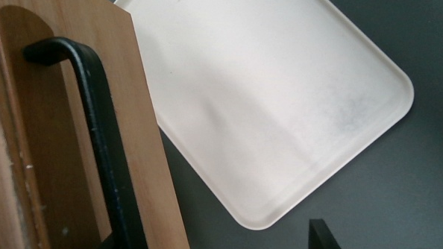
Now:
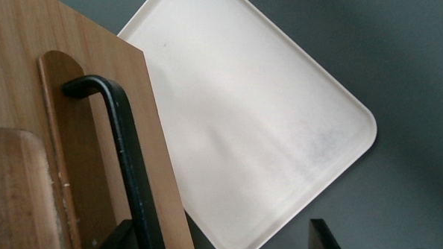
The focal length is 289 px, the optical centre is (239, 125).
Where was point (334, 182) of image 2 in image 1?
[362, 151]
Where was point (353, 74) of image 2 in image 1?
[390, 35]
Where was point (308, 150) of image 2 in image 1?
[335, 118]
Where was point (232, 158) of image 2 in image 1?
[252, 124]
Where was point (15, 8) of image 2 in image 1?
out of view
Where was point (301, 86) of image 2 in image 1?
[331, 47]
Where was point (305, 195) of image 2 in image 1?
[330, 165]
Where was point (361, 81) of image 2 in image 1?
[398, 43]
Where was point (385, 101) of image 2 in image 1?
[425, 65]
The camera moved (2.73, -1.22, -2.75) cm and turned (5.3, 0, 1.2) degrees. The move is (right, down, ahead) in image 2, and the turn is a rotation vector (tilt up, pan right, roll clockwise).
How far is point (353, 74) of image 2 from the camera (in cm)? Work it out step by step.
In image 1: (390, 35)
Lens distortion: small
Without the rotation = (390, 35) rotated by (-5.3, 0, -1.2) degrees = (385, 61)
Shift in x = 385 - 353 = 32 px
Pixels from centre = 385 - 239 = 146 px
Depth = (focal length × move right - pixels from centre × move ahead) / shift = (289 × 2.73 - 146 × (-2.75)) / 32 = (788.97 - (-401.5)) / 32 = 1190.47 / 32 = 37.2 cm
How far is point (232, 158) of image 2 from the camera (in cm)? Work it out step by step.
In image 1: (252, 124)
Lens distortion: small
Without the rotation = (252, 124) rotated by (-5.3, 0, -1.2) degrees = (252, 151)
Shift in x = 252 - 232 = 20 px
Pixels from centre = 252 - 239 = 13 px
Depth = (focal length × move right - pixels from centre × move ahead) / shift = (289 × 2.73 - 13 × (-2.75)) / 20 = (788.97 - (-35.75)) / 20 = 824.72 / 20 = 41.2 cm
